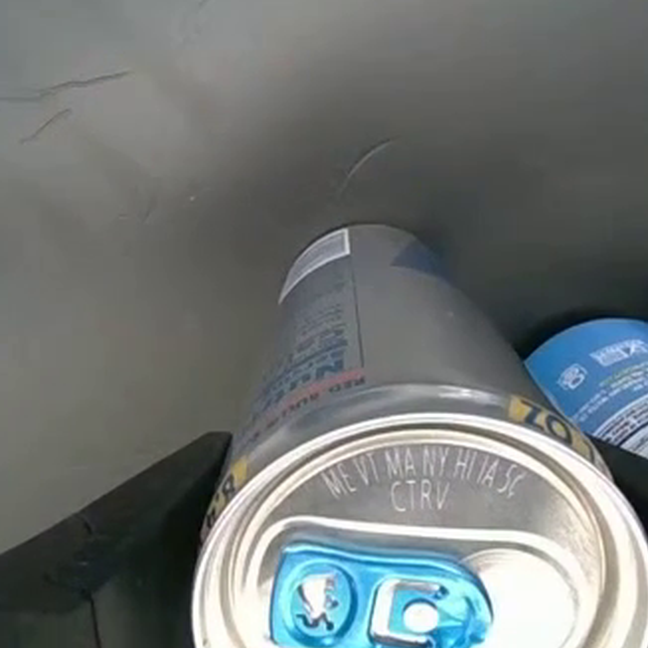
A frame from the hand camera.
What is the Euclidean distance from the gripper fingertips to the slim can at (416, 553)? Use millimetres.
41
